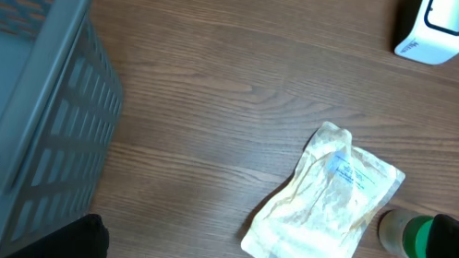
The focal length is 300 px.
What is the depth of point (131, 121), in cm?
42.4
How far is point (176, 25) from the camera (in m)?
0.453
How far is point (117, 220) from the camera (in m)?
0.404
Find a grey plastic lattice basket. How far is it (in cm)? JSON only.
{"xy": [40, 91], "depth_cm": 16.0}
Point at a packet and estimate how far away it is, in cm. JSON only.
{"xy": [308, 227], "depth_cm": 41.4}
